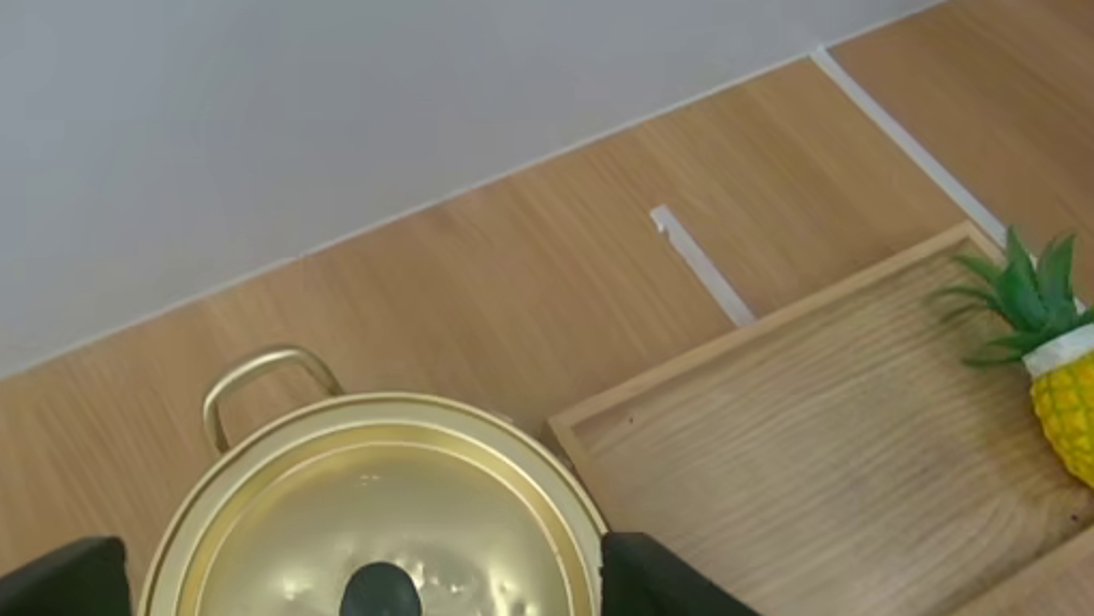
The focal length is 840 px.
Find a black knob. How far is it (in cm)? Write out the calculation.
Location: (378, 602)
Opposite edges: (339, 607), (421, 607)
Size in pixels = 421 - 339 = 82 px
Actual size ~ 2.6 cm
Depth = focal length * actual size / size in pixels = 840 * 2.6 / 82 = 26.6 cm
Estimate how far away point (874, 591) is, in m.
0.363
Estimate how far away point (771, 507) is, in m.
0.380
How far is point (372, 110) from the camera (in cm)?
37.8
